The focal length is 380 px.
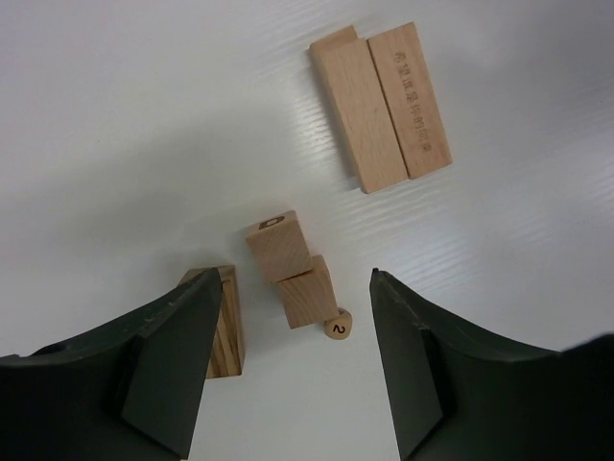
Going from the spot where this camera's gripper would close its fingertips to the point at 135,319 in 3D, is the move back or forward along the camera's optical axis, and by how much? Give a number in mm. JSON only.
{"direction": "back", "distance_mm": 56}

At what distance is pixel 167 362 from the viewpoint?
9.6cm

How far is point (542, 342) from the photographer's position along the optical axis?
0.857 feet

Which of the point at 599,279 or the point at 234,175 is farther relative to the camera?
the point at 599,279

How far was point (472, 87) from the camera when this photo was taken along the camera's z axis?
0.22 metres

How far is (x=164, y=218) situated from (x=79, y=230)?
0.167 ft

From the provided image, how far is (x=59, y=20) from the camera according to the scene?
7.75 inches

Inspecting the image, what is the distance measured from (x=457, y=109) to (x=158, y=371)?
0.21 meters

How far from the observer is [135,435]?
0.08m

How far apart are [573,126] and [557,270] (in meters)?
0.09

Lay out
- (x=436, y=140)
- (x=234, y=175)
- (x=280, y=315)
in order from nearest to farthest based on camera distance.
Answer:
1. (x=436, y=140)
2. (x=234, y=175)
3. (x=280, y=315)

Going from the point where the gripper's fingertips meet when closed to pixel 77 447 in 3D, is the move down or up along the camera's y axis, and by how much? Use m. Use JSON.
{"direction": "down", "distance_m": 0.018}

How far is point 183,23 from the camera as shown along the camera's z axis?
0.20m

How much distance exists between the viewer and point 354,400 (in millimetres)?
261

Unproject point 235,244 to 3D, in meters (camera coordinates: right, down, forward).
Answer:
(-0.046, 0.008, 0.231)

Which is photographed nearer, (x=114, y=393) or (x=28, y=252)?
(x=114, y=393)

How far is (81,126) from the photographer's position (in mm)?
209

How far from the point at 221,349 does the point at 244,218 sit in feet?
0.25

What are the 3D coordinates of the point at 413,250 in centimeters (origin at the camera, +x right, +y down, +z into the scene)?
(6.6, 1.2, 24.0)

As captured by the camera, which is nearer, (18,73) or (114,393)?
(114,393)

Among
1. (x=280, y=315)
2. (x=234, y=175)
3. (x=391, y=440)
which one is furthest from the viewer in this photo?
(x=391, y=440)

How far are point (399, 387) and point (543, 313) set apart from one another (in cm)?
20.1

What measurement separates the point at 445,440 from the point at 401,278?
17.4 centimetres

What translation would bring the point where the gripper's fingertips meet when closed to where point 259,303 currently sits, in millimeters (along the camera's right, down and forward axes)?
(-26, 28, 91)

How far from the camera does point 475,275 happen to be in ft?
0.81

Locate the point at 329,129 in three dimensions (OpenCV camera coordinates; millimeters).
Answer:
(11, -60, 220)

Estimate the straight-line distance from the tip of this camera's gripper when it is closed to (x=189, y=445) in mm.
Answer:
66
